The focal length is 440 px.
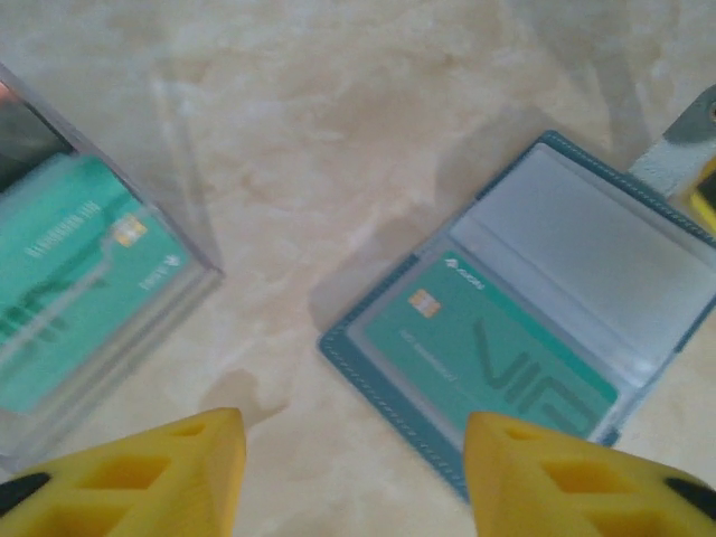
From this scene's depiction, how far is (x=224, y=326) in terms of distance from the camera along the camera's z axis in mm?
185

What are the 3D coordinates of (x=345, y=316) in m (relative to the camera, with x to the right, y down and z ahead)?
(-0.002, 0.018, 0.182)

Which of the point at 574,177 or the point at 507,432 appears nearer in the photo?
the point at 507,432

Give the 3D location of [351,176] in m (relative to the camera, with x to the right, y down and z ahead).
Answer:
(0.001, -0.047, 0.216)

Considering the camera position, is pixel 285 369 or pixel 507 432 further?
pixel 285 369

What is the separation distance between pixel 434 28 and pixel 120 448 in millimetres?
272

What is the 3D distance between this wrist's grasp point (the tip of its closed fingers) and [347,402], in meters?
0.08

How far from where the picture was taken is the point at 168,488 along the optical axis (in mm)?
61

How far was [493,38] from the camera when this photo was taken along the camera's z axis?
10.09 inches

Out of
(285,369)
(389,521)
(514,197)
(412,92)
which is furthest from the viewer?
(412,92)

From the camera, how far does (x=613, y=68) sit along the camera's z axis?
0.24 m

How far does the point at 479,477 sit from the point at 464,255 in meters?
0.12

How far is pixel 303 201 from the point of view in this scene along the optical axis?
0.21m

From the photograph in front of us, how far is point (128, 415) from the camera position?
0.557 feet

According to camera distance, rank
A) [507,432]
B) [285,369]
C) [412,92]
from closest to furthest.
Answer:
[507,432], [285,369], [412,92]

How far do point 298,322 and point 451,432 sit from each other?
2.90 inches

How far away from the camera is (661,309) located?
17.4cm

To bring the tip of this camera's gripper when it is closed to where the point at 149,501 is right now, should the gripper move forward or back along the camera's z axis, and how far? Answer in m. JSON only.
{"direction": "back", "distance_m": 0.036}

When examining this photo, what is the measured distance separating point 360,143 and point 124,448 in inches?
7.25

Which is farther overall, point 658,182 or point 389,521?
point 658,182

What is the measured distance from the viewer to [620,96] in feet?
0.77

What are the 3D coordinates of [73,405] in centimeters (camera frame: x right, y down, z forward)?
(-10.5, 5.1, 16.5)

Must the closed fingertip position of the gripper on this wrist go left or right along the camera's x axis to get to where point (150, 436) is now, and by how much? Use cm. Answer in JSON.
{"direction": "left", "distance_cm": 3.6}

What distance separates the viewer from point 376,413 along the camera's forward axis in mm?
168

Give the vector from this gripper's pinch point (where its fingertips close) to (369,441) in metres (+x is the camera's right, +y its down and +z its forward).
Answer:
(0.006, 0.029, 0.070)

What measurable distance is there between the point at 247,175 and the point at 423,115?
3.81 inches

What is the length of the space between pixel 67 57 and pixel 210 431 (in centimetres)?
27.6
